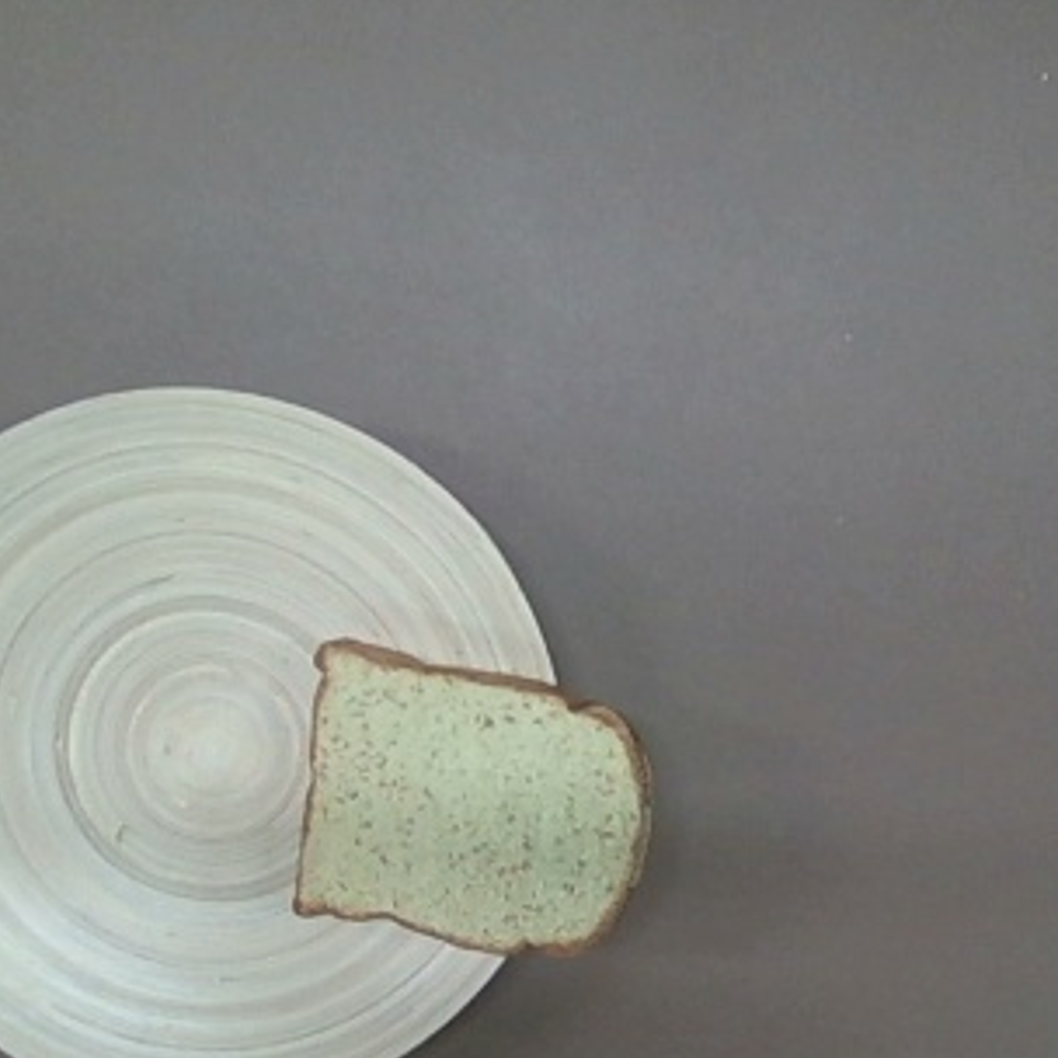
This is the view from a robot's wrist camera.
(1) Can the camera see the bread right now? (yes/no)
Solution: Yes.
(2) Point to a plate.
Solution: <64, 736>
